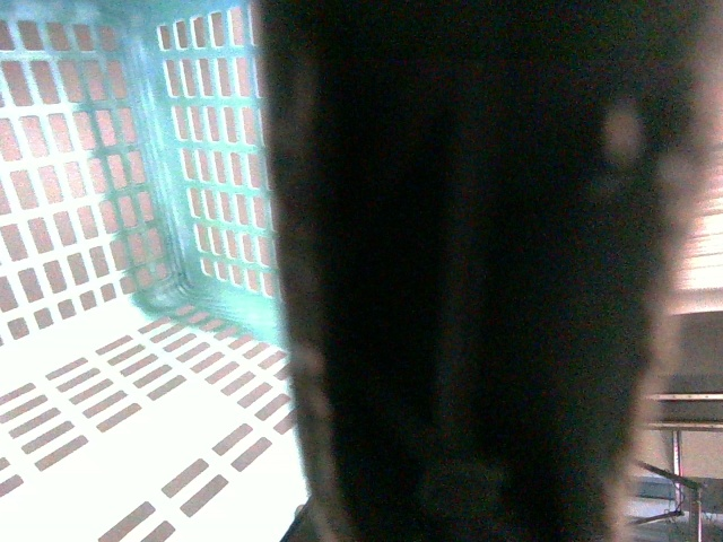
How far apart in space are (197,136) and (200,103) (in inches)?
0.82

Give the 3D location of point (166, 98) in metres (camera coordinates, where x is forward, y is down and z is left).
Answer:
(0.286, -0.114, 0.124)

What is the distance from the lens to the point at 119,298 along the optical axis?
31.9 centimetres

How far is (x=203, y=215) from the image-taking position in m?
0.311

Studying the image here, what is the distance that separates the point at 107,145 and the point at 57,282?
0.310ft

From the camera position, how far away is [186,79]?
276mm

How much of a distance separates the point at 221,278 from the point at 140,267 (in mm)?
58

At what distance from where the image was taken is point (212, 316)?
12.75 inches

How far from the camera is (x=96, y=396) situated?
10.20 inches

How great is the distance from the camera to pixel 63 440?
0.763ft

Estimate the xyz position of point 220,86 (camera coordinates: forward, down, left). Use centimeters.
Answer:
(27.0, -11.5, 8.4)

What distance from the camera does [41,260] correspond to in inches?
10.89

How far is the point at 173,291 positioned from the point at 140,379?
0.082 meters

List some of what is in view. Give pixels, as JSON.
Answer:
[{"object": "handle", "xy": [473, 283]}]

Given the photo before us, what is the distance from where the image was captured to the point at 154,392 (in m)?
0.265
